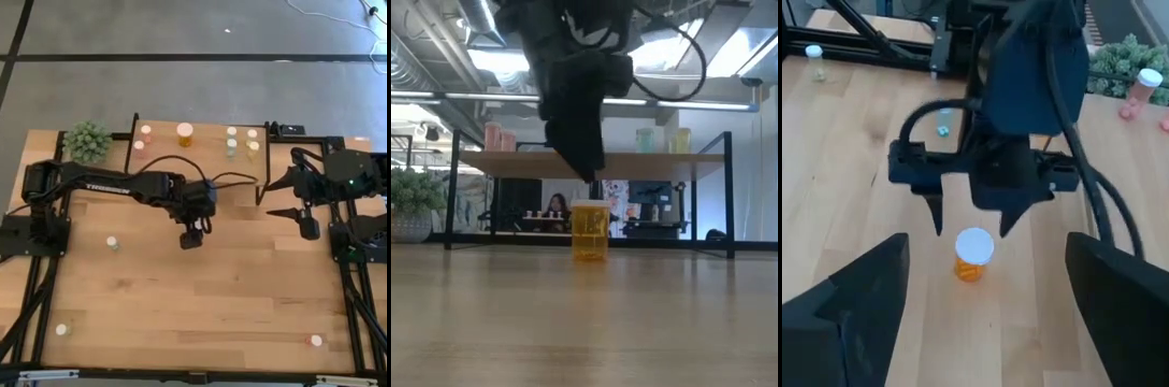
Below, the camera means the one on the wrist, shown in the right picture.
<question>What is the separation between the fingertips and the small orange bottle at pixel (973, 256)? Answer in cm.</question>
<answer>29.6 cm.</answer>
